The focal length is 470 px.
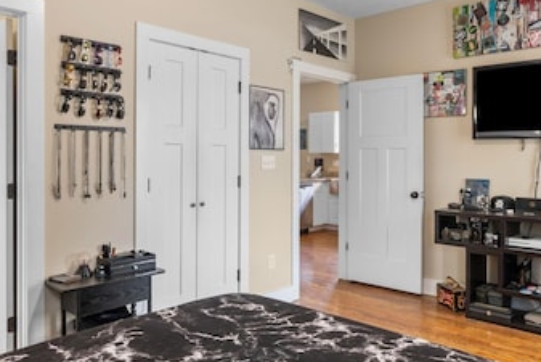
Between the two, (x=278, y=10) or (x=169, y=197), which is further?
(x=278, y=10)

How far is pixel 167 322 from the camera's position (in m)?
1.74

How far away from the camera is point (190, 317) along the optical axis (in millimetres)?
1797

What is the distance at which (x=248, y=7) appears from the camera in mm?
3849

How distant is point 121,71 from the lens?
3.04 metres

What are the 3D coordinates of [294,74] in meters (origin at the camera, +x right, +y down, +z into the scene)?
(0.23, -0.98, 4.27)

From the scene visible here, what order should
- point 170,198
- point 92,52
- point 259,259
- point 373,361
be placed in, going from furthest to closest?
point 259,259, point 170,198, point 92,52, point 373,361

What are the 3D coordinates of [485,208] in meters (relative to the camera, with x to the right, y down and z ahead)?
(1.85, 0.23, 3.98)

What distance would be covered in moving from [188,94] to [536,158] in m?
2.85

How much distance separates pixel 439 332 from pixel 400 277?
100 cm

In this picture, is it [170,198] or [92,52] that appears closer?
[92,52]

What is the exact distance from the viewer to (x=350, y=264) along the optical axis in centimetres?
493

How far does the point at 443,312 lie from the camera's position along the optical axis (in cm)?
398

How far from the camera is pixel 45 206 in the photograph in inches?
108

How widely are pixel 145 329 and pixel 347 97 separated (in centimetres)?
373

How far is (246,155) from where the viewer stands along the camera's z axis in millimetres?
3879

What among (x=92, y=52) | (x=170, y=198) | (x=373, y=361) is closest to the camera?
(x=373, y=361)

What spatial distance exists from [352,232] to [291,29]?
2.13m

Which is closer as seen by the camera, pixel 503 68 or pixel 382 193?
pixel 503 68

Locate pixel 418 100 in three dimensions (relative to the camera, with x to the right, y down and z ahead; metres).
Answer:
(1.40, -0.76, 4.36)

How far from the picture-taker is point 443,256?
4.36 meters

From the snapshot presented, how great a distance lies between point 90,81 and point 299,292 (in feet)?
8.78

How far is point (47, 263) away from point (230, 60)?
6.46 ft
